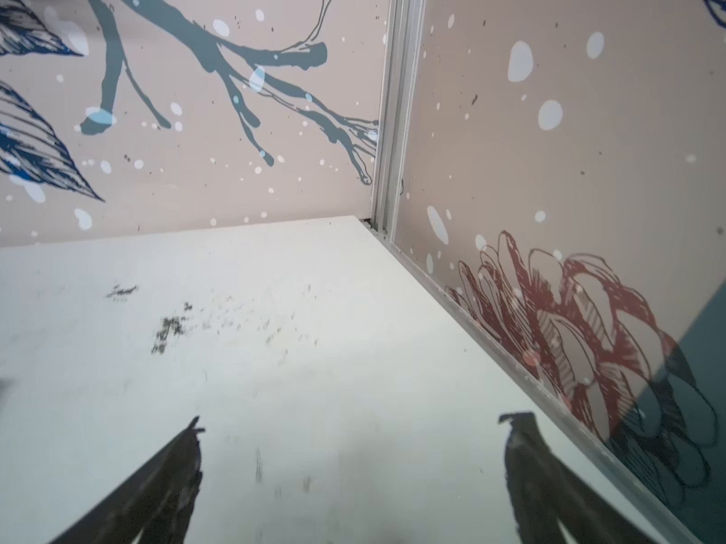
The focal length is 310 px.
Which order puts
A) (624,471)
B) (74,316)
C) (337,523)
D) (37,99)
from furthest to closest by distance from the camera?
(37,99) > (74,316) > (624,471) > (337,523)

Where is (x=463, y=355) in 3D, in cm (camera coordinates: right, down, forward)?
(9.5, 7.4, 29.8)

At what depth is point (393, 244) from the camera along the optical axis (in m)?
0.59

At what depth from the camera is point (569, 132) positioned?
0.26 metres

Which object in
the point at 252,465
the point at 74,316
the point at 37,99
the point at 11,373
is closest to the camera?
the point at 252,465

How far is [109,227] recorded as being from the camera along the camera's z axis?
426 mm

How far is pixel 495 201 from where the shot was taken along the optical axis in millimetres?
347

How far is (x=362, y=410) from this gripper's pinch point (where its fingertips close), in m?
0.15

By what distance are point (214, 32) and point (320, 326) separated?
374mm

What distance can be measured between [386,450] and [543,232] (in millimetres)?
234

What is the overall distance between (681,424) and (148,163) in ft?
2.01

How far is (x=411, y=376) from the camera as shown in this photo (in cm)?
27.1

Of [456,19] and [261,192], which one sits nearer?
[456,19]

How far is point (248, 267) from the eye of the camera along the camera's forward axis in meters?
0.39

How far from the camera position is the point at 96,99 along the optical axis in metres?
0.36

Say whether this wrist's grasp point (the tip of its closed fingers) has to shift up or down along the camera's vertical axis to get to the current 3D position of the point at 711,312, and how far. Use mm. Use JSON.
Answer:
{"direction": "up", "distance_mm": 25}

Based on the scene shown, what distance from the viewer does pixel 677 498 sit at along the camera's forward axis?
240 millimetres

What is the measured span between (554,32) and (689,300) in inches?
8.64

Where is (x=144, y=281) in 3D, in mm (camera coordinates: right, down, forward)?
(-252, 10, 344)

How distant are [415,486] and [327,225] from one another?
38.8cm

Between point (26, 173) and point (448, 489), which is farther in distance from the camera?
point (26, 173)

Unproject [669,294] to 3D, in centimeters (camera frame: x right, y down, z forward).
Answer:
(21.4, 1.5, 22.2)

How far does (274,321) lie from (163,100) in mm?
321

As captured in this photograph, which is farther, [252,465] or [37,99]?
[37,99]

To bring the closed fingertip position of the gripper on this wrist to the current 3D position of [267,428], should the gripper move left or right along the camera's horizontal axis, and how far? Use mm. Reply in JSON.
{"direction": "left", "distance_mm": 65}

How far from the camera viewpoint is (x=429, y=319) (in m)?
0.34

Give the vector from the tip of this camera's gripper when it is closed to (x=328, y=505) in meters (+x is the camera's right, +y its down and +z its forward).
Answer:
(-0.017, 0.082, 0.090)
